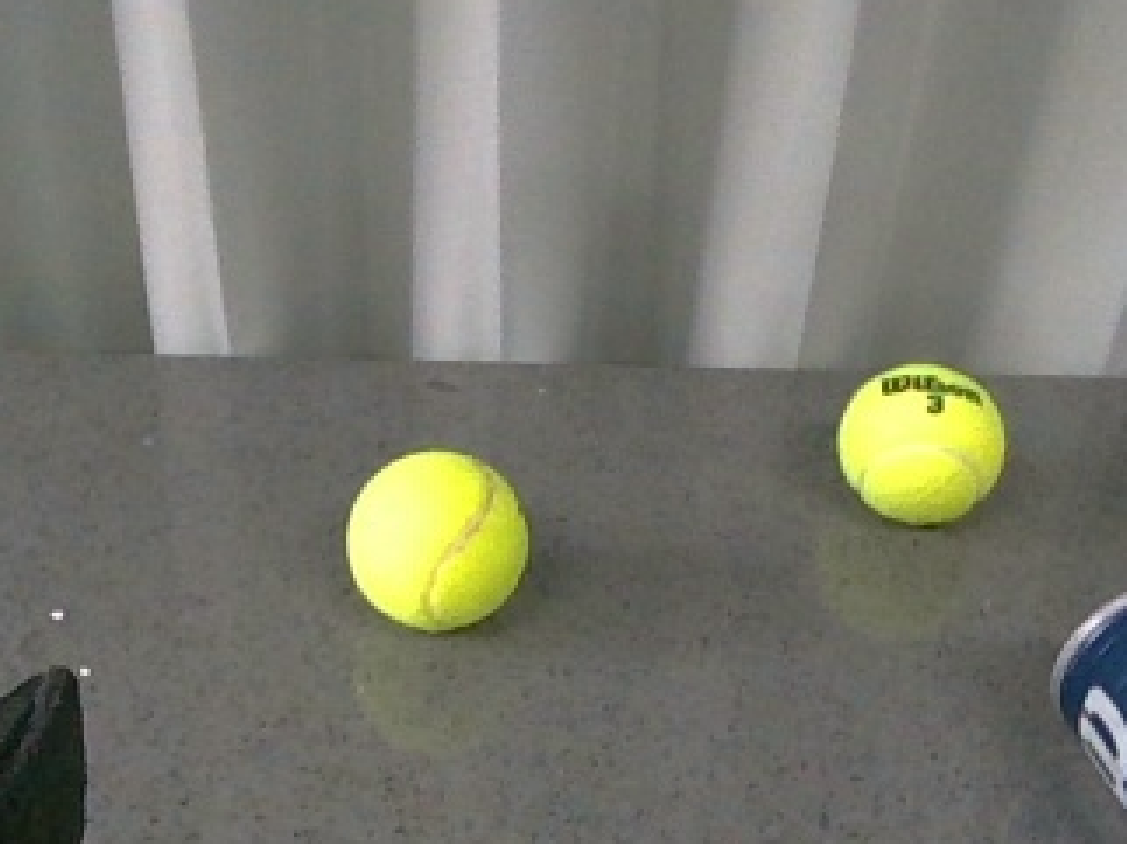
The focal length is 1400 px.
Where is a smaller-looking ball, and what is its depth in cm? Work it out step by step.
Pixel: (918, 436)
Edges: (838, 444), (1006, 444)
Size in the image = 1006 - 838 = 168 px
Physical size ≈ 6.8 cm
Depth = focal length × physical size / size in the image = 1400 × 6.8 / 168 = 56.7 cm
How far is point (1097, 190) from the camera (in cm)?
67.2
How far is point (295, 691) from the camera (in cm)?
49.9
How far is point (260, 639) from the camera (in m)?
0.523
